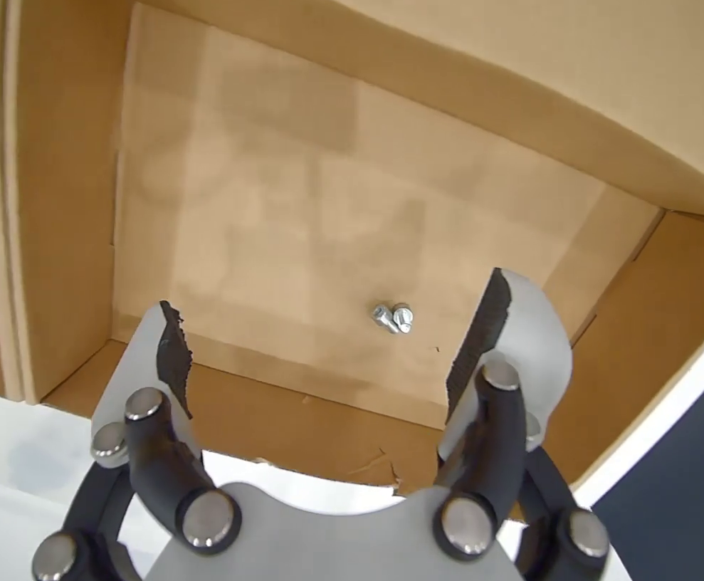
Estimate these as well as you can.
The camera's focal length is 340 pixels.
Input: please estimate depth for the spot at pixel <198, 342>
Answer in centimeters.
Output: Maybe 23.1 cm.
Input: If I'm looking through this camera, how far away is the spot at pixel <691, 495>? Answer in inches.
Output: About 26.6 in.
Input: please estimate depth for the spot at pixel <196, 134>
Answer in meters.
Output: Close to 0.177 m.
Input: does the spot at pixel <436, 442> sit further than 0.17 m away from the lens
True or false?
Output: true
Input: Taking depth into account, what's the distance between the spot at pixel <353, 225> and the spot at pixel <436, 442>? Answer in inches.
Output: It's about 6.8 in.
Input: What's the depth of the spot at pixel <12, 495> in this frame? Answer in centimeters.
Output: Looks like 31.9 cm.
